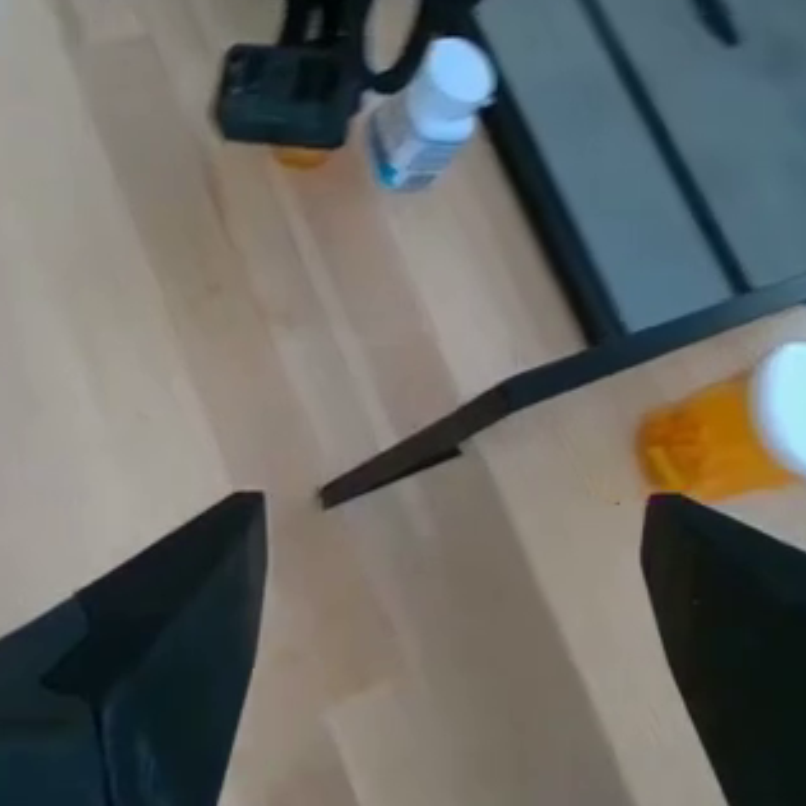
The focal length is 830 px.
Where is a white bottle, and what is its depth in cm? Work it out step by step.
Pixel: (422, 123)
Opposite edges: (378, 176), (483, 52)
Size in the image = √((483 − 378)² + (176 − 52)²) = 162 px
Real size ≈ 9.1 cm
Depth = focal length × real size / size in the image = 830 × 9.1 / 162 = 46.6 cm
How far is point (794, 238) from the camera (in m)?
2.01
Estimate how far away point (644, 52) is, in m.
2.03
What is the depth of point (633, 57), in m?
2.00
